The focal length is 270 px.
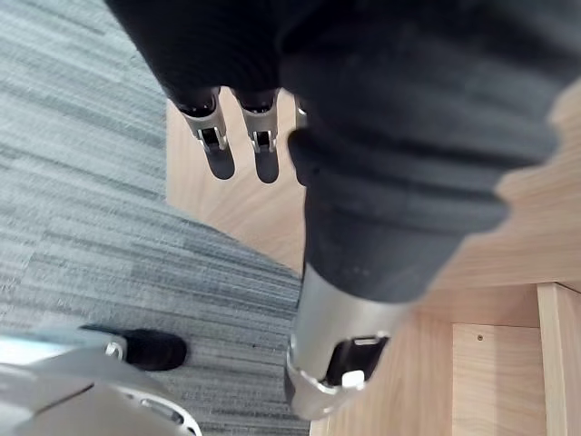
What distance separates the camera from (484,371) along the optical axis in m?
0.65

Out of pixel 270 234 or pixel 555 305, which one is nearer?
pixel 555 305

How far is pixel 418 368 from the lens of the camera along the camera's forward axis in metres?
0.68

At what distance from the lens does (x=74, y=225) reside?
20.42 inches

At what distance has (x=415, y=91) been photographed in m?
0.04

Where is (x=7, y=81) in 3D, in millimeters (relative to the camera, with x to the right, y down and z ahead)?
(-570, -283, 529)

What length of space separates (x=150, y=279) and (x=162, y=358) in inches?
5.88

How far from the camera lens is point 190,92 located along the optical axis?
73 millimetres

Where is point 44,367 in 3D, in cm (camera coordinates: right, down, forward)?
(-19.7, 10.9, 21.2)

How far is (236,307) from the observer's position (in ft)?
1.99

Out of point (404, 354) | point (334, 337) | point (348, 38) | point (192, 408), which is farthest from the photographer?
point (404, 354)

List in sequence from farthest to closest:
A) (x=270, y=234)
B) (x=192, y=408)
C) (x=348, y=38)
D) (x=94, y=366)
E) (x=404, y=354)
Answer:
(x=404, y=354), (x=192, y=408), (x=270, y=234), (x=94, y=366), (x=348, y=38)

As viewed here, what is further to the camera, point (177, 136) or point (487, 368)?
point (487, 368)

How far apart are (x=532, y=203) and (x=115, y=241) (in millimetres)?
629

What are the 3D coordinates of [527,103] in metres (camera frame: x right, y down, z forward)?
(0.032, -0.017, 0.039)

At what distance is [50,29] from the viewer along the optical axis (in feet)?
1.93

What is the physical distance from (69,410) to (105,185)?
1.592ft

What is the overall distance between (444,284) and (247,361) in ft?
1.39

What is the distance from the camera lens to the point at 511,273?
0.31m

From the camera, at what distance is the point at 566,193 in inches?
7.54

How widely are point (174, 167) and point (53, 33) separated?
53.4 cm

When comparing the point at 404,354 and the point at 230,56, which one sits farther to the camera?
the point at 404,354

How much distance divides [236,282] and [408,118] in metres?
0.61
